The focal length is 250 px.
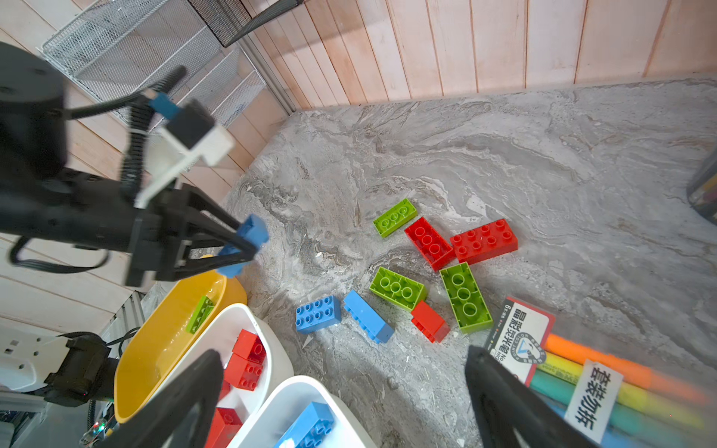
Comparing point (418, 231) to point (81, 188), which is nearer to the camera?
point (81, 188)

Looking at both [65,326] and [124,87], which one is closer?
[124,87]

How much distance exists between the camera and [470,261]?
0.978ft

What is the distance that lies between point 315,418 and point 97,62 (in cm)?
76.6

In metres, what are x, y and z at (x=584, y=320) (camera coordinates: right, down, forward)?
(0.221, 0.086, 0.227)

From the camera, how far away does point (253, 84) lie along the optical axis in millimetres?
744

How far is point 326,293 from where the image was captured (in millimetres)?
386

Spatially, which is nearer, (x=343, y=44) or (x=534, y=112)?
(x=534, y=112)

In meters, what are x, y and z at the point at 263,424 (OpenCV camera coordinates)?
(-0.082, 0.206, 0.268)

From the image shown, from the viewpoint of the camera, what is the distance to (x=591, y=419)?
0.606 ft

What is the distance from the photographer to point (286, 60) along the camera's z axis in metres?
0.75

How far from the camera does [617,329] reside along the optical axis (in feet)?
0.70

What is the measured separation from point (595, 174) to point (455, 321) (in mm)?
227

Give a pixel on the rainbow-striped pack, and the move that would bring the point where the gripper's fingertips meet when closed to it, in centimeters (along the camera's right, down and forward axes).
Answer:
(582, 380), offset (19.1, 6.8, 10.3)

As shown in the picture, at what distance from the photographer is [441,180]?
1.286 ft

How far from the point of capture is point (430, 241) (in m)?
0.33

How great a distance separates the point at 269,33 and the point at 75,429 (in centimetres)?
97.7

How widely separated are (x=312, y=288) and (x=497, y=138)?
361 millimetres
